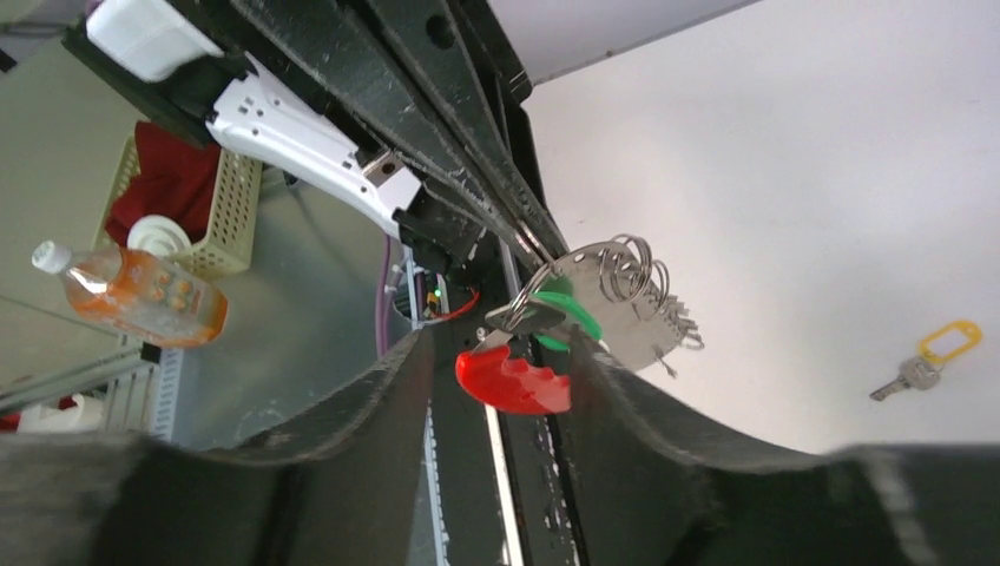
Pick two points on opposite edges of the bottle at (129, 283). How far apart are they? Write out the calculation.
Real size ≈ 8.8 cm
Edge pixels: (114, 325), (142, 251)
Apparent size = √((142 - 114)² + (325 - 251)²) = 79 px
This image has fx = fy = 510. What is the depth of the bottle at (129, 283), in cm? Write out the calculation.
Depth = focal length × real size / apparent size = 510 × 8.8 / 79 = 56.8 cm
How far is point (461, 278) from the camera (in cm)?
54.0
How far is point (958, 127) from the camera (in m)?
0.489
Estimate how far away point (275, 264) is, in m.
0.687
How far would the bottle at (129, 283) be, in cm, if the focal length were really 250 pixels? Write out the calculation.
Depth = focal length × real size / apparent size = 250 × 8.8 / 79 = 27.8 cm
